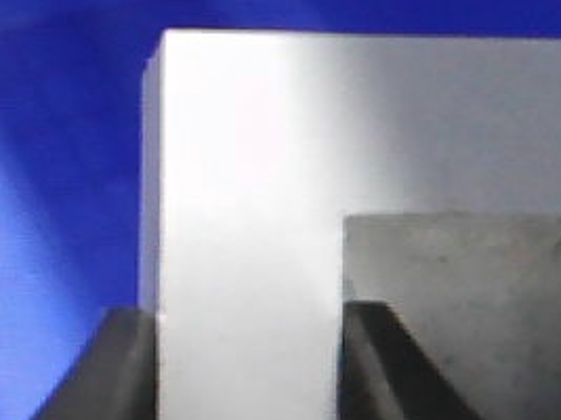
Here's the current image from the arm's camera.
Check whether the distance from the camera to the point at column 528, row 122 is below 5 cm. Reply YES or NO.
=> NO
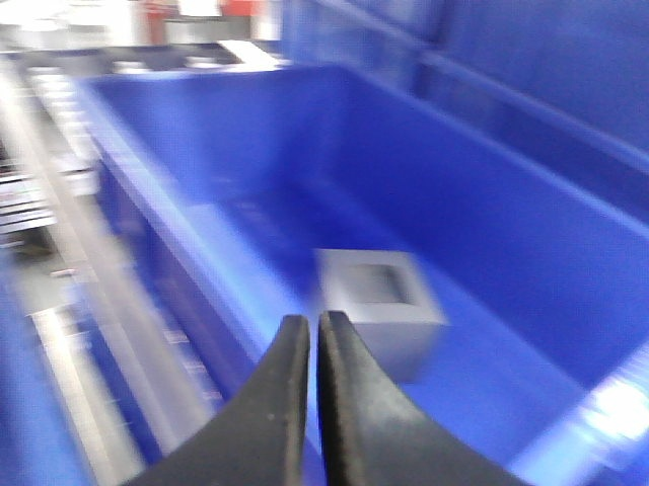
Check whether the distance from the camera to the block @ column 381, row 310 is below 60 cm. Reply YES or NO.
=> YES
